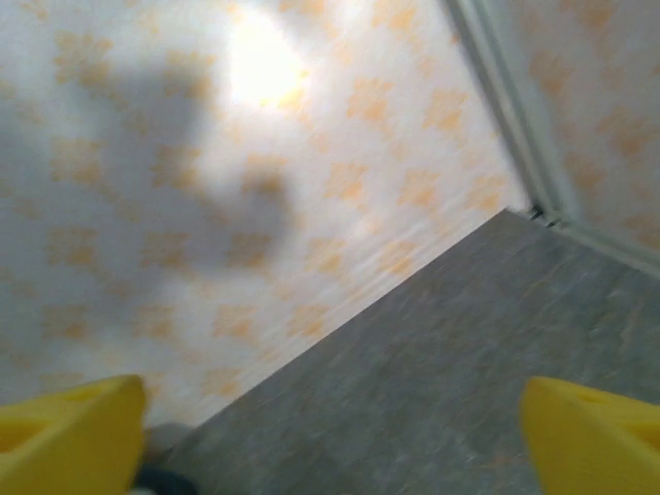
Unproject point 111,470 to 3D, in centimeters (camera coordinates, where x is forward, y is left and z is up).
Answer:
(8.1, 4.5, -4.6)

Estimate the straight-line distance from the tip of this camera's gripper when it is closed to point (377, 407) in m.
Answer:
0.342

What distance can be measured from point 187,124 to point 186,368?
0.997 ft

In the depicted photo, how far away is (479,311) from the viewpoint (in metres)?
0.430

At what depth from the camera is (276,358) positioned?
0.541m

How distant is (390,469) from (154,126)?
1.299ft

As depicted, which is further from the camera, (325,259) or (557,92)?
(325,259)

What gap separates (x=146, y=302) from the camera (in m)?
0.472

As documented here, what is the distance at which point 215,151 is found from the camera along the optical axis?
1.407ft

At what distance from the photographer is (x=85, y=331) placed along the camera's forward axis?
1.531 ft

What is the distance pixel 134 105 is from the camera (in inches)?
15.55

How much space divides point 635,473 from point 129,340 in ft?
1.709

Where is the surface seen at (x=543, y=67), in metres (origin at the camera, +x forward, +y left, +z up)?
(0.399, -0.210, 0.177)

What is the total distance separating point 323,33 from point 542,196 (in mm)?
335

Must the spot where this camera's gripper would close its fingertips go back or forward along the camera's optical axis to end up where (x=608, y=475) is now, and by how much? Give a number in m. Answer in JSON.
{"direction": "back", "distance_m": 0.027}

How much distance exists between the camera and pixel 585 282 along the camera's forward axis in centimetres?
38.5

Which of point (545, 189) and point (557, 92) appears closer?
point (557, 92)

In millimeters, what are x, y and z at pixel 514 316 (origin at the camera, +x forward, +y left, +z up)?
(400, -179, -72)

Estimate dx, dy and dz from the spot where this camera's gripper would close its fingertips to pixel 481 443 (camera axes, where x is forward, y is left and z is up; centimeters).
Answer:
(23.0, -11.8, -12.7)

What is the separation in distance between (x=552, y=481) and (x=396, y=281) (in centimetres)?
46.1

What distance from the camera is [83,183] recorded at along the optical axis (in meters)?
0.409

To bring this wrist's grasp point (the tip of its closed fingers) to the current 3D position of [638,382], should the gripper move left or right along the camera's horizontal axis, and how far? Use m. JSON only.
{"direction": "right", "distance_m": 0.225}

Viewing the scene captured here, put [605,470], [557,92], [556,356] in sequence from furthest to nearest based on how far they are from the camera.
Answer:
[557,92] > [556,356] > [605,470]

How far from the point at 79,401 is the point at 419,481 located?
1.060 feet

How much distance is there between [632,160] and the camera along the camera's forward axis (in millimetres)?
377

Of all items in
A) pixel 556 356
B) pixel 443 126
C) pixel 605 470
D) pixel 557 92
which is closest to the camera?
pixel 605 470

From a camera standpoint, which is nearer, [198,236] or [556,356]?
[556,356]
